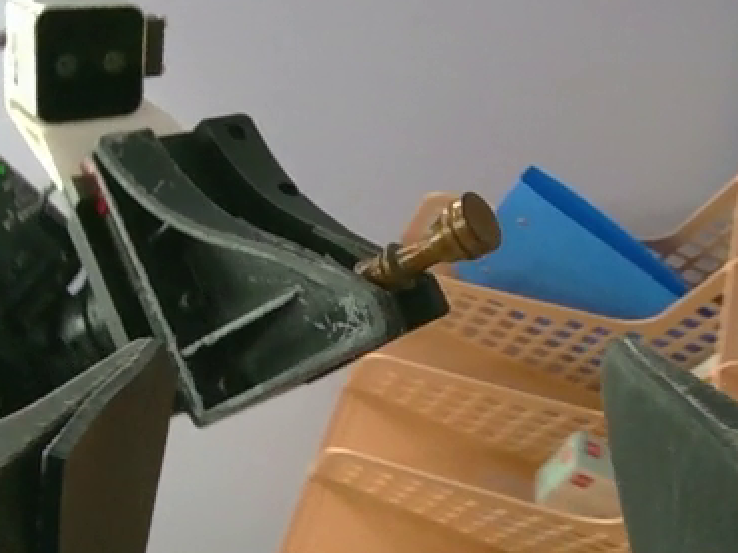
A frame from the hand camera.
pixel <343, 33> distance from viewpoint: 33 inches.
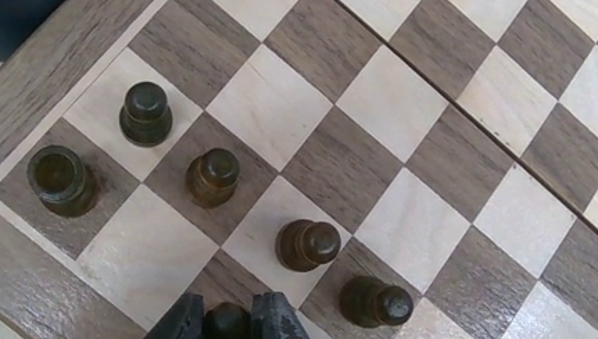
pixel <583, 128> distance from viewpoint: 9 inches.
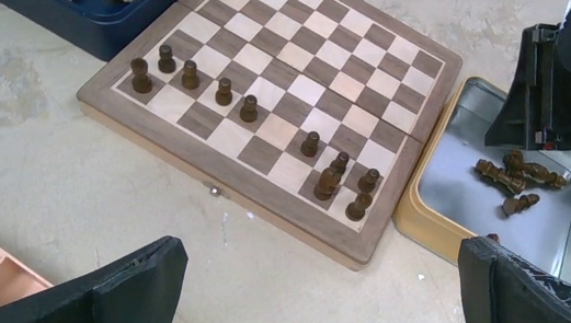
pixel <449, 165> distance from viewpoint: 19 inches.
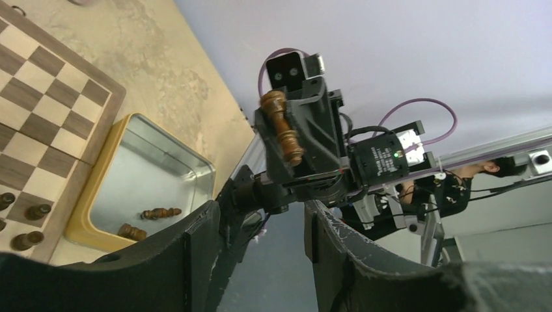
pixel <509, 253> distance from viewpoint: 103 inches.
